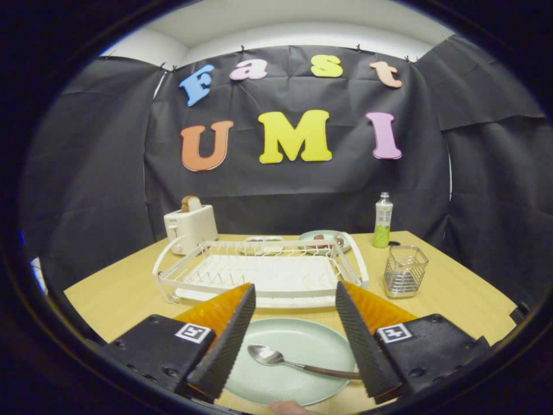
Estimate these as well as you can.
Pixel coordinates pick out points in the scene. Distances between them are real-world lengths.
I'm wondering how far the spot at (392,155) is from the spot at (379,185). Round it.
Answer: 20 cm
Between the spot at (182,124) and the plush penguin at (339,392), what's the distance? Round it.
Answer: Not visible
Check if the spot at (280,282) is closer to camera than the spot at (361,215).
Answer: Yes
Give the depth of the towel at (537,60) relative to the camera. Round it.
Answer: No towel in this image
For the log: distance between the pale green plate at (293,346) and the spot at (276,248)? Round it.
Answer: 39 cm
